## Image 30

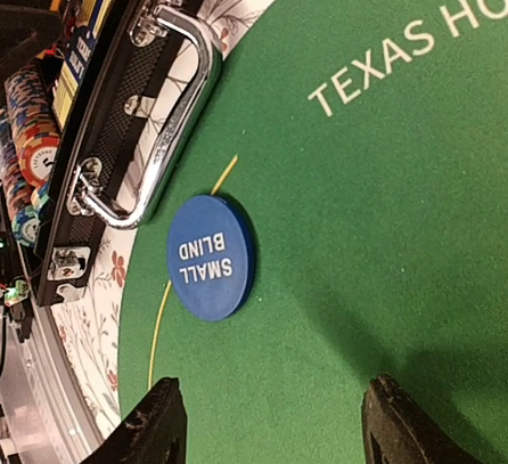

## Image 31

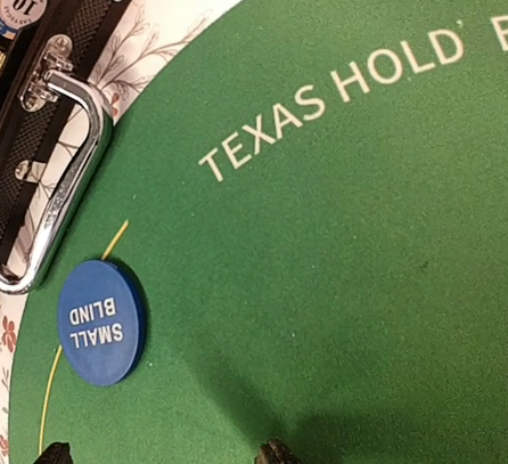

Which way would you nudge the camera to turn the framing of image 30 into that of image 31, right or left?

right

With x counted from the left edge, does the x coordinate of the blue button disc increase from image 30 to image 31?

no

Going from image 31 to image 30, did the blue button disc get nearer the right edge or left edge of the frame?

right edge

